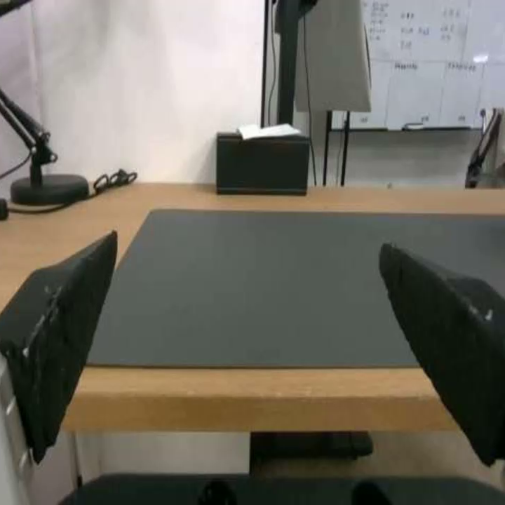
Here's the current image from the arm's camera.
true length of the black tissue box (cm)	19.9
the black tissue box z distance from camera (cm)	73.8
